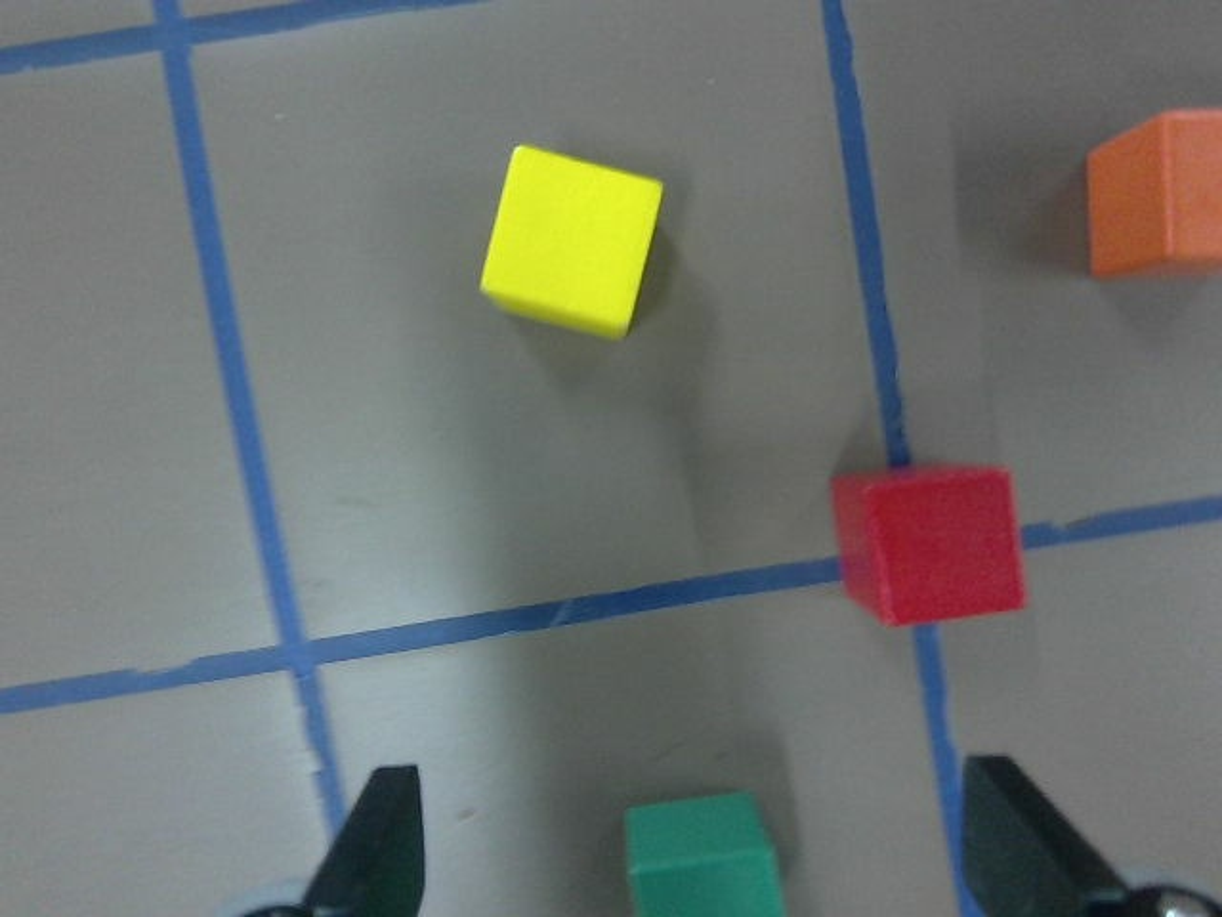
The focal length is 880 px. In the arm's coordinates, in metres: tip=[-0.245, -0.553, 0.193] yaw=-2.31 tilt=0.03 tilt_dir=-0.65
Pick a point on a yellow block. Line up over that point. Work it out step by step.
Yellow block: pixel (575, 218)
Spot straight below the gripper: (648, 565)
Gap right in the picture ≈ -0.025 m
Gap up in the picture ≈ 0.129 m
Picture right, in the arm's axes = (cos(yaw), sin(yaw)) = (cos(-2.31), sin(-2.31)) = (-0.674, -0.739)
Picture up, in the arm's axes = (-sin(yaw), cos(yaw)) = (0.739, -0.674)
Move = gap right × picture right + gap up × picture up = -0.025 × (-0.674, -0.739) + 0.129 × (0.739, -0.674) = (0.112, -0.068) m
Target = tip + move = (-0.245, -0.553) + (0.112, -0.068) = (-0.133, -0.621) m
Length of the move = √(0.112² + (-0.068)²) = 0.131 m
Lined up before moving (within 0.02 m)? 0.131 ≥ 0.02, so no
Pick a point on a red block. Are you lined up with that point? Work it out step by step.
Red block: pixel (930, 549)
Spot straight below the gripper: (648, 565)
Gap right in the picture ≈ 0.093 m
Gap up in the picture ≈ 0.016 m
Picture right, in the arm's axes = (cos(yaw), sin(yaw)) = (cos(-2.31), sin(-2.31)) = (-0.674, -0.739)
Picture up, in the arm's axes = (-sin(yaw), cos(yaw)) = (0.739, -0.674)
Move = gap right × picture right + gap up × picture up = 0.093 × (-0.674, -0.739) + 0.016 × (0.739, -0.674) = (-0.051, -0.080) m
Target = tip + move = (-0.245, -0.553) + (-0.051, -0.080) = (-0.296, -0.633) m
Length of the move = √((-0.051)² + (-0.080)²) = 0.095 m
Lined up (within 0.02 m)? 0.095 ≥ 0.02, so no
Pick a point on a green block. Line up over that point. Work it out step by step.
Green block: pixel (701, 858)
Spot straight below the gripper: (648, 565)
Gap right in the picture ≈ 0.016 m
Gap up in the picture ≈ -0.098 m
Picture right, in the arm's axes = (cos(yaw), sin(yaw)) = (cos(-2.31), sin(-2.31)) = (-0.674, -0.739)
Picture up, in the arm's axes = (-sin(yaw), cos(yaw)) = (0.739, -0.674)
Move = gap right × picture right + gap up × picture up = 0.016 × (-0.674, -0.739) + (-0.098) × (0.739, -0.674) = (-0.083, 0.054) m
Target = tip + move = (-0.245, -0.553) + (-0.083, 0.054) = (-0.328, -0.499) m
Length of the move = √((-0.083)² + 0.054²) = 0.099 m
Lined up before moving (within 0.02 m)? 0.099 ≥ 0.02, so no
